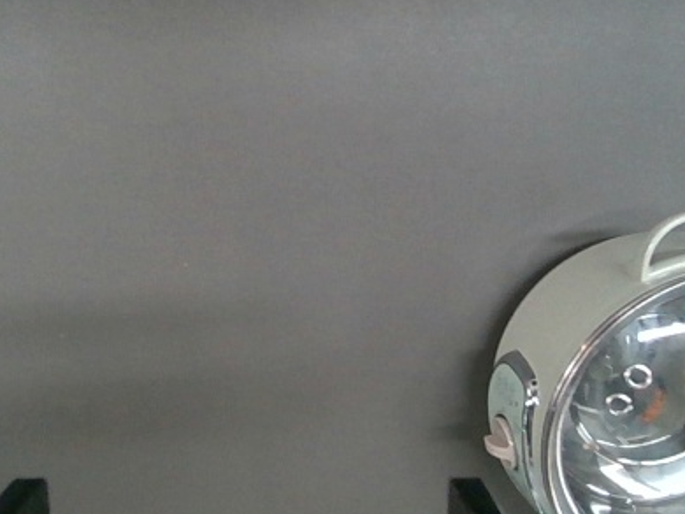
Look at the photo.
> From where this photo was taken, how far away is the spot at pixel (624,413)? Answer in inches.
18.0
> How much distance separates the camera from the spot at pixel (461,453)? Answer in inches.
23.9
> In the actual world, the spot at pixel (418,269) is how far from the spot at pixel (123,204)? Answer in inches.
9.7
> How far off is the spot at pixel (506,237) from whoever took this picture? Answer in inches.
22.4
